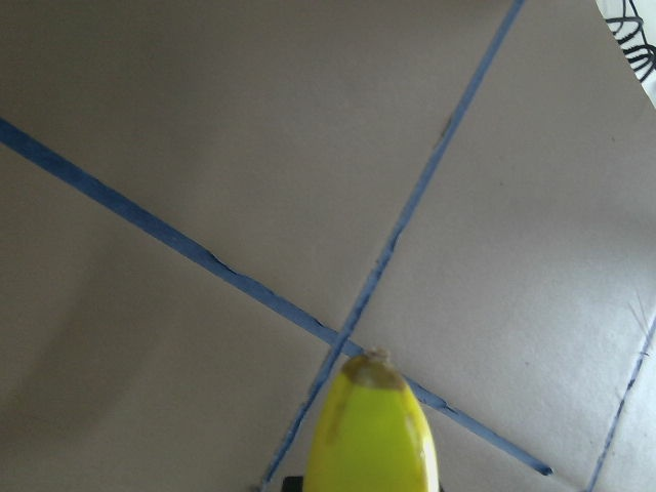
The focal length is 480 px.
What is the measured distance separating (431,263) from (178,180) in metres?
0.202

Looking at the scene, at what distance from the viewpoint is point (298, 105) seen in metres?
0.303

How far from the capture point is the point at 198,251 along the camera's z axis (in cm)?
27.9

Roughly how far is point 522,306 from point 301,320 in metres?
0.229

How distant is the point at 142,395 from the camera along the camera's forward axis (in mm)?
270

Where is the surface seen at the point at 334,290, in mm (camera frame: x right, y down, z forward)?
(4, 29, 331)

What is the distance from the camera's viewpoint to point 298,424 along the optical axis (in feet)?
1.070

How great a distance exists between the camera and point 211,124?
0.276 meters

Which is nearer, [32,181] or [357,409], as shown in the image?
[357,409]

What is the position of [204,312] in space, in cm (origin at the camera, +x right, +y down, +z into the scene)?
(-7.4, 3.8, 28.4)

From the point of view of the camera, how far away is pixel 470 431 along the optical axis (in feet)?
1.370

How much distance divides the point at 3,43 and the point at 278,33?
0.475ft

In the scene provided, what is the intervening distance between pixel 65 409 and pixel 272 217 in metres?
0.155

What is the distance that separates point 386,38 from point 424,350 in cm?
23.5

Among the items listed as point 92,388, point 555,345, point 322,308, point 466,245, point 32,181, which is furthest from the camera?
point 555,345

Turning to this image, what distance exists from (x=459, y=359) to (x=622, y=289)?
25.3 cm

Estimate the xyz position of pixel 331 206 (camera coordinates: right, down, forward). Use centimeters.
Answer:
(0.2, -2.9, 32.3)

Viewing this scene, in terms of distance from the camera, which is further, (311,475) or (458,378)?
(458,378)

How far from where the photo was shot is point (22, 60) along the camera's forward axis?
22.6cm

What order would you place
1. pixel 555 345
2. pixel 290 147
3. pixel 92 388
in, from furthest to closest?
1. pixel 555 345
2. pixel 290 147
3. pixel 92 388

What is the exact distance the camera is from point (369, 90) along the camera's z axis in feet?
1.082

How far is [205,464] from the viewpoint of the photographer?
293 mm

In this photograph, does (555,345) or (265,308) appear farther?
(555,345)
